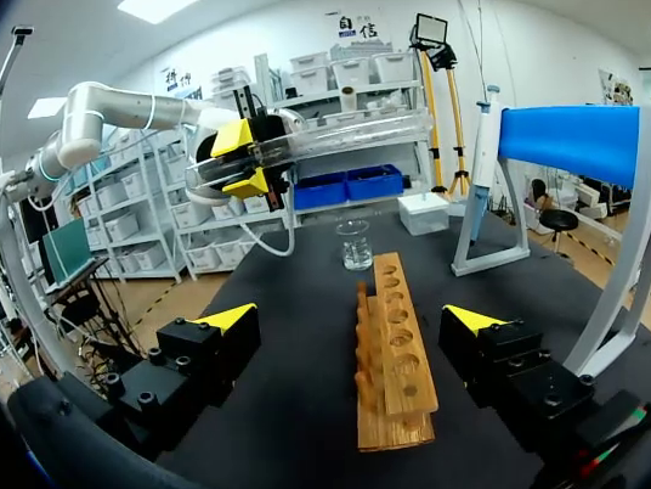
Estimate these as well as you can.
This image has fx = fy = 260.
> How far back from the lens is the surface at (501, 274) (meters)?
0.36 m
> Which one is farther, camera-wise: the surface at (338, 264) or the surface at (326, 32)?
the surface at (326, 32)
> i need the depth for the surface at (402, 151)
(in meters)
2.22 m
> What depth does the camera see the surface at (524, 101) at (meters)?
1.81 m
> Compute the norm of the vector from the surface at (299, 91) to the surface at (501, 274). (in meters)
1.88 m
